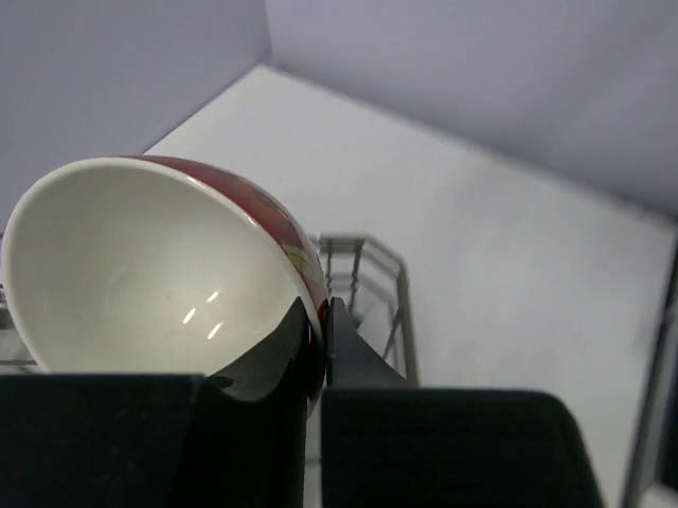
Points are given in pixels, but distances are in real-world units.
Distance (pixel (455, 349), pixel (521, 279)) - 129 mm
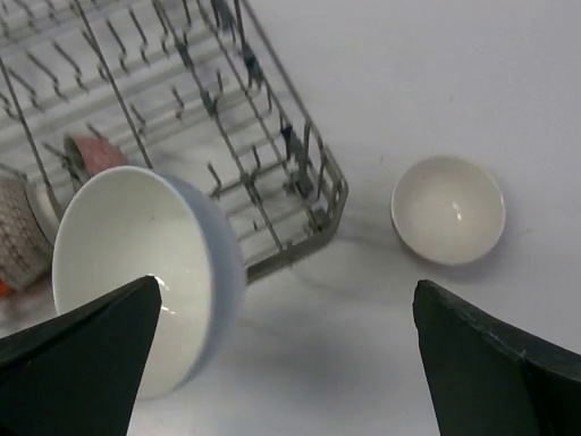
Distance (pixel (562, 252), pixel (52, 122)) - 603 mm
